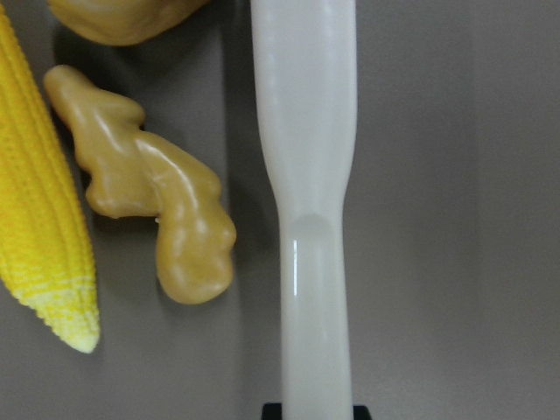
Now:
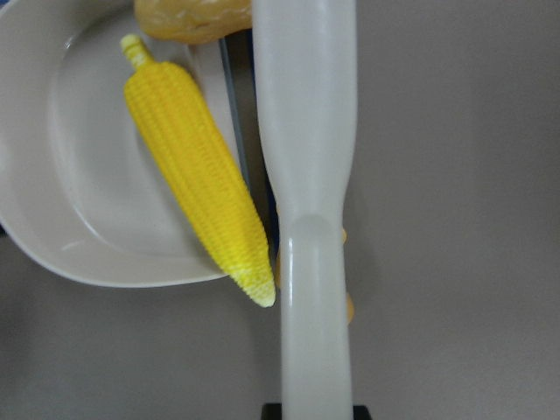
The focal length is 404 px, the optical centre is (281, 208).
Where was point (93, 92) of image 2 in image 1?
out of view
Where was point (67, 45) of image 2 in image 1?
out of view
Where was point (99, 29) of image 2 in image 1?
out of view
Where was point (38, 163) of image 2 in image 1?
out of view
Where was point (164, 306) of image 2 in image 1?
out of view
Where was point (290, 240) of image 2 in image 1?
moved
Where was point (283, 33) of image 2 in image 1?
moved
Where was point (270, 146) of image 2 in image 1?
moved
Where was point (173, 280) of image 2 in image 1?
out of view
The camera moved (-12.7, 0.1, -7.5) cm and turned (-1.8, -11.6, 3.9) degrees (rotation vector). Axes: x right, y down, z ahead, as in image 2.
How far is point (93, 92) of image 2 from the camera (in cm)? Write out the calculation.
In image 1: out of view, so can't triangulate
Depth by eye ~ 32.4 cm
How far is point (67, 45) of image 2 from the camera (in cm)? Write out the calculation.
In image 1: out of view, so can't triangulate
Depth by eye ~ 32.2 cm
